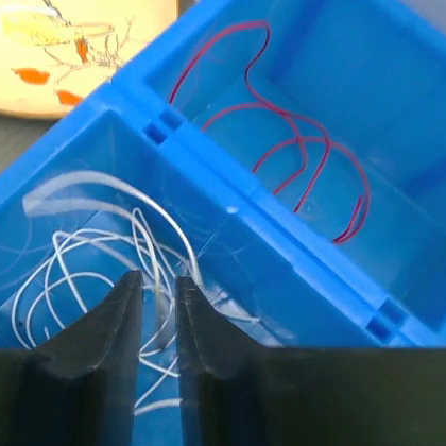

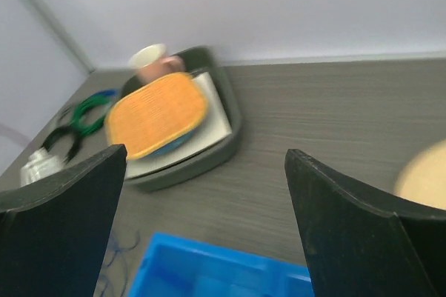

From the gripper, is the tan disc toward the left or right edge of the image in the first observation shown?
left

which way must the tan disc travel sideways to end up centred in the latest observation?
left

